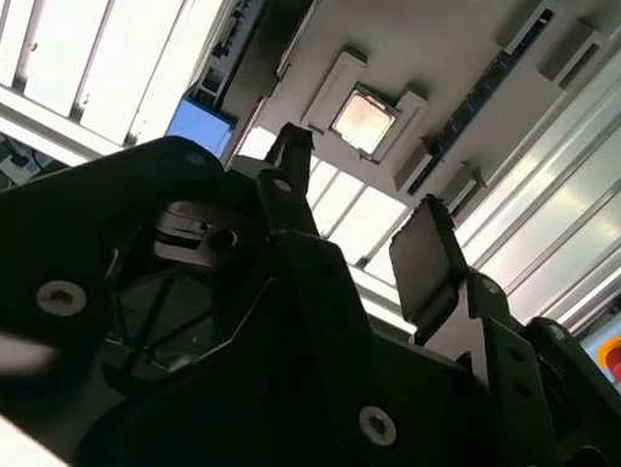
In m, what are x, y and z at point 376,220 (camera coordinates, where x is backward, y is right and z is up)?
(-0.377, 0.051, 0.010)

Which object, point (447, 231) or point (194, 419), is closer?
point (194, 419)

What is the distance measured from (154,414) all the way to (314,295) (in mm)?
30

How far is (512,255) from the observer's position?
38.7 centimetres

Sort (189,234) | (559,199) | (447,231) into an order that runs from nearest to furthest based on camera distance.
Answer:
1. (189,234)
2. (447,231)
3. (559,199)

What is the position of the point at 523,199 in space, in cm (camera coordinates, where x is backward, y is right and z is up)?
(-35.9, 16.0, 2.5)

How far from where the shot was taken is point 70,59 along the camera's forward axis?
32.3cm

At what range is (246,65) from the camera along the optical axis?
16.3cm

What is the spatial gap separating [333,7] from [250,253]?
0.751 feet

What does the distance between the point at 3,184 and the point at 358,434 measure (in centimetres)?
155.5

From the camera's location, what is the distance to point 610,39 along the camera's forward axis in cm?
29.2

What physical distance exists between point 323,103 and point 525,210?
177 mm

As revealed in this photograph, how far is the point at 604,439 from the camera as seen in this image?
3.65 inches

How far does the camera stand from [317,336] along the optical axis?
74 millimetres

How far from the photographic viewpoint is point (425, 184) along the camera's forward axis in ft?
1.123

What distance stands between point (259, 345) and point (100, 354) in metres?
0.023

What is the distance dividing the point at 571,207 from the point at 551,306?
9.9cm

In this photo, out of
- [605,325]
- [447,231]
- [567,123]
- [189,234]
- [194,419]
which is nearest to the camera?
[194,419]

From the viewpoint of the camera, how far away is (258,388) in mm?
71

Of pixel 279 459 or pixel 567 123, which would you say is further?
pixel 567 123

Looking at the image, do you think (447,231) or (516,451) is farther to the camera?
(447,231)

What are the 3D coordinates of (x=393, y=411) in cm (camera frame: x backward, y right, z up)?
(-6.8, 1.2, -2.5)

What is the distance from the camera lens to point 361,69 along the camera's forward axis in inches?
11.67
